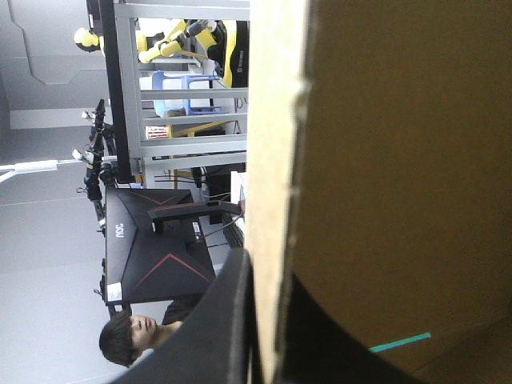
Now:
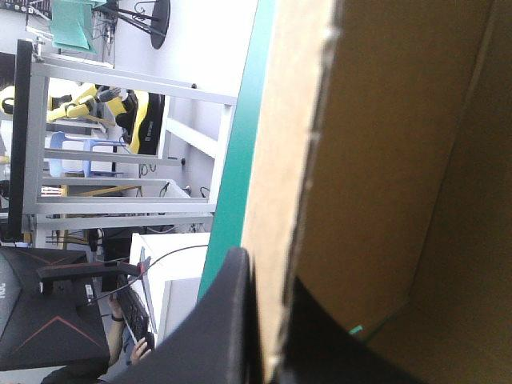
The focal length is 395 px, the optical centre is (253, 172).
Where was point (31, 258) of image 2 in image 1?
[143, 199]
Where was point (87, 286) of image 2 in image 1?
[194, 223]
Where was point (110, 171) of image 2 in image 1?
[208, 106]
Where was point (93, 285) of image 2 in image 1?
[199, 222]
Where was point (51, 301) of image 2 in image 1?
[164, 239]
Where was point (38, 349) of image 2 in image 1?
[155, 284]
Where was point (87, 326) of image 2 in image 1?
[197, 262]
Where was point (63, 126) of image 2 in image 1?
[162, 63]
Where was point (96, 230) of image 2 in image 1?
[199, 168]
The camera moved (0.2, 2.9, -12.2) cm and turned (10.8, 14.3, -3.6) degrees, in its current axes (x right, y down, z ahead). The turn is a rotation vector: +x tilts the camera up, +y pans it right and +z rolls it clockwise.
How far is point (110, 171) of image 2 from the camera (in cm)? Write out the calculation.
Same point in image 1: (208, 106)
Lens distortion: small
Without the rotation = (208, 106) rotated by (-10.8, -14.3, 3.6) degrees = (106, 174)
Parallax in x = 106 - 110 = -4 px, too small to triangulate
Depth by eye ≈ 380.2 cm
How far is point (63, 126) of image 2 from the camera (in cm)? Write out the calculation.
Same point in image 1: (162, 63)
Lens distortion: small
Without the rotation = (162, 63) rotated by (-10.8, -14.3, 3.6) degrees = (60, 125)
Parallax in x = 60 - 63 = -3 px, too small to triangulate
Depth by eye ≈ 461.9 cm
